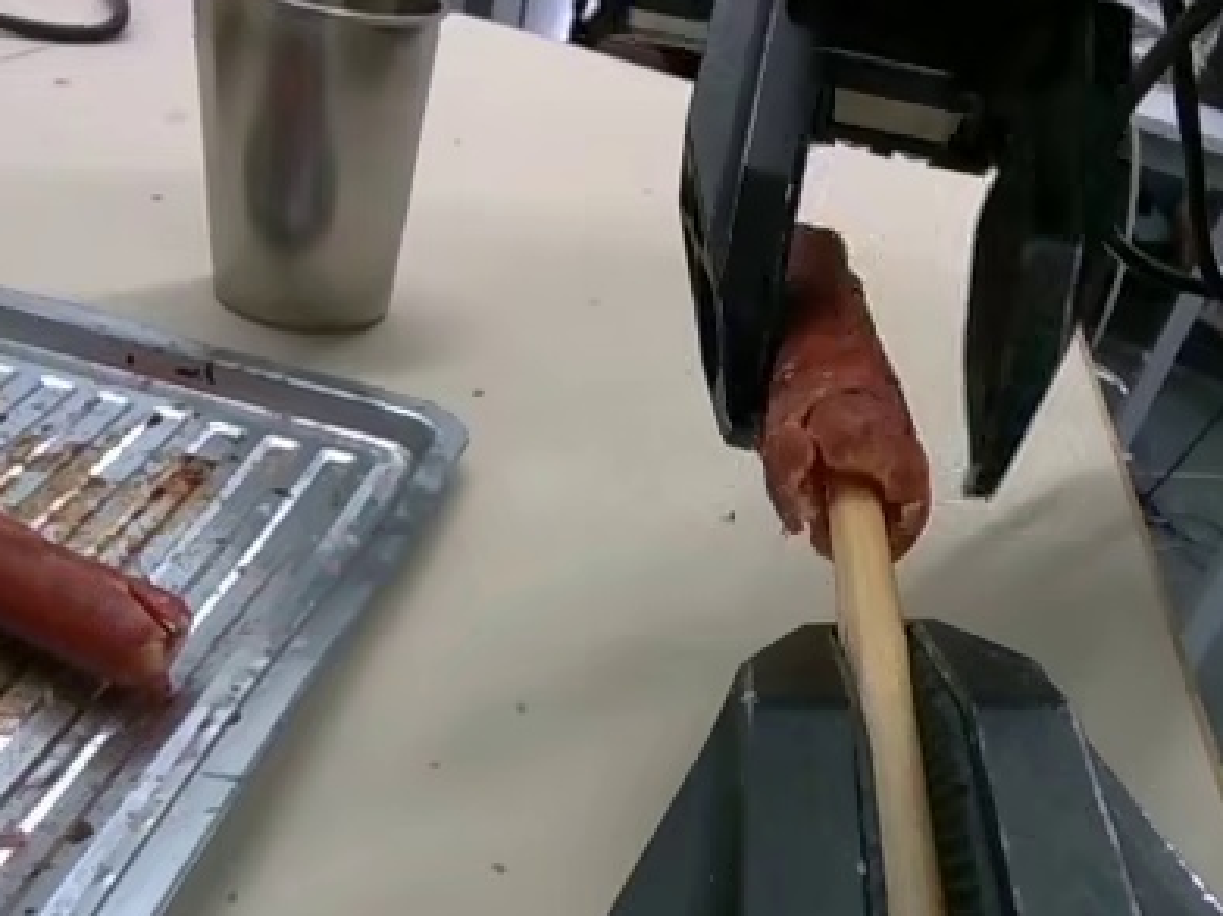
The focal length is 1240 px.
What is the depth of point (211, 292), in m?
0.347
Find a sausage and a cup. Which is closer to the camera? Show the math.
Sausage: at (836, 420), depth ≈ 13.3 cm
Cup: at (317, 60), depth ≈ 29.7 cm
Depths: 13.3 < 29.7
Answer: sausage
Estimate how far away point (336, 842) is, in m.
0.192
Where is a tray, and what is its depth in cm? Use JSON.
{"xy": [29, 811], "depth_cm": 18.1}
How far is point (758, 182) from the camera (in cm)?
14.1
